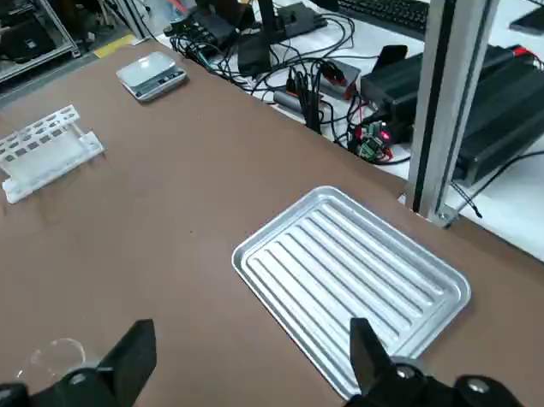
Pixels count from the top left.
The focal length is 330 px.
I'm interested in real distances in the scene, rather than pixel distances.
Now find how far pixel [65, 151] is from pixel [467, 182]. 78.1 cm
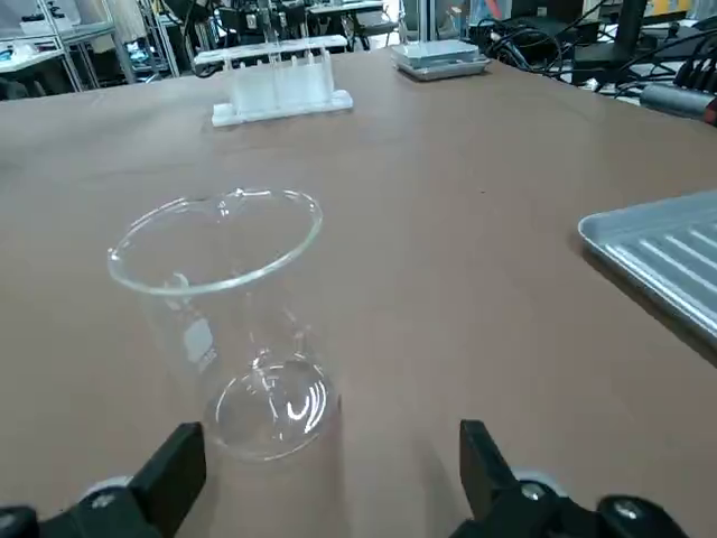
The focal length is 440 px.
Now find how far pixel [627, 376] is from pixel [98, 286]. 34.3 cm
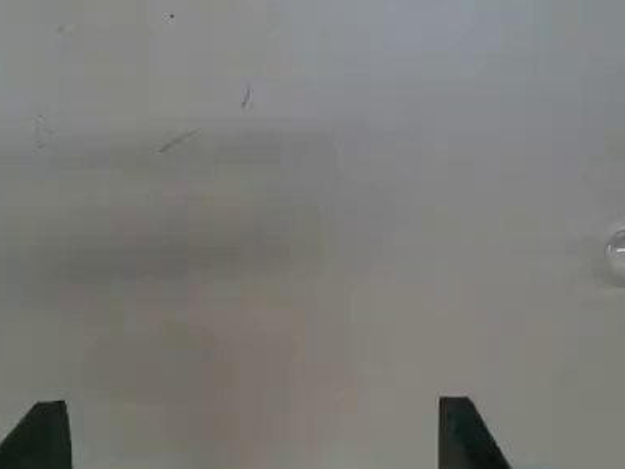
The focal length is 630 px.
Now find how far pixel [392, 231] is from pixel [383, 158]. 7.1 cm
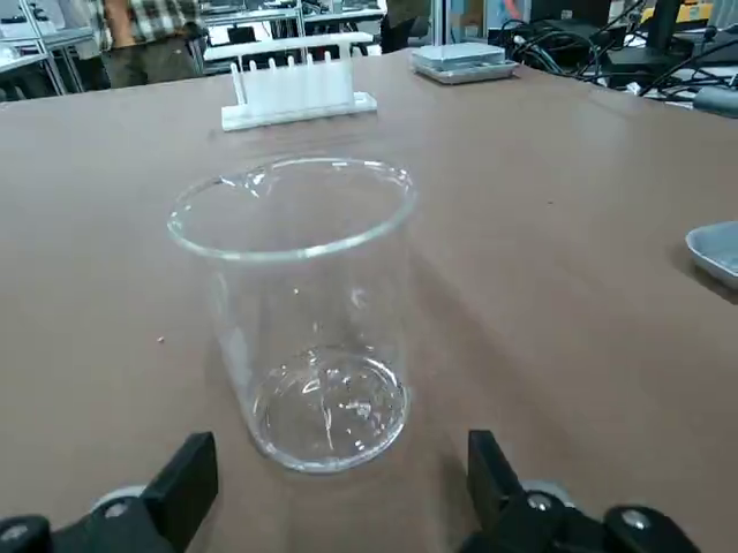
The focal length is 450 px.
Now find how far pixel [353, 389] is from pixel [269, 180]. 9.9 cm
